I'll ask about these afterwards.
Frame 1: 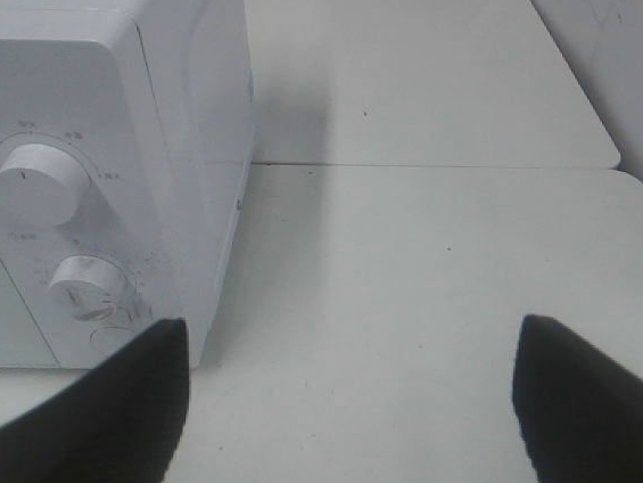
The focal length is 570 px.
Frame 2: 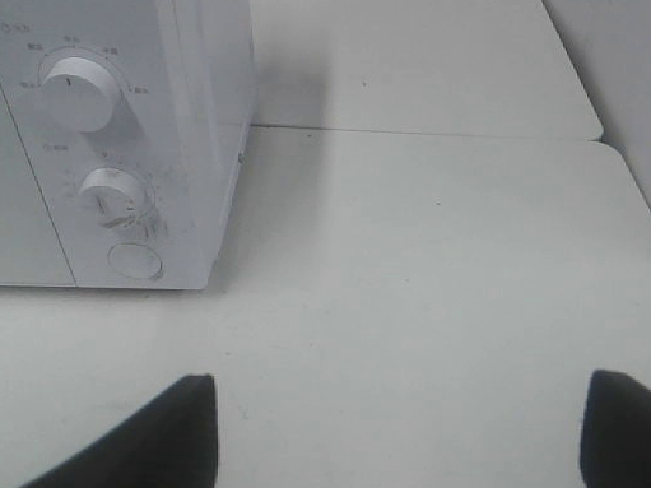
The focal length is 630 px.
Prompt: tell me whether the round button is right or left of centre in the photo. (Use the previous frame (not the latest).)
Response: left

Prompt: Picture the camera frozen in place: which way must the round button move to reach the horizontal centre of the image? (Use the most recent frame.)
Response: right

